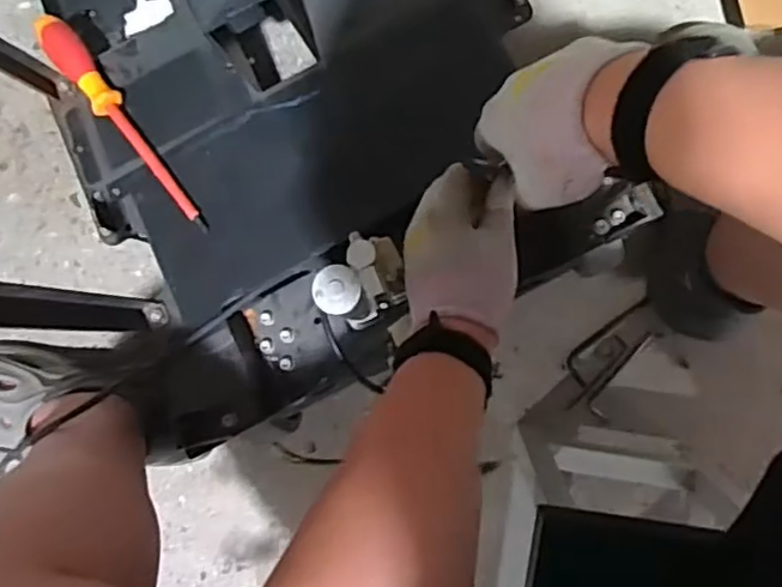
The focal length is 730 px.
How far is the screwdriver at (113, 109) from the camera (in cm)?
67.2
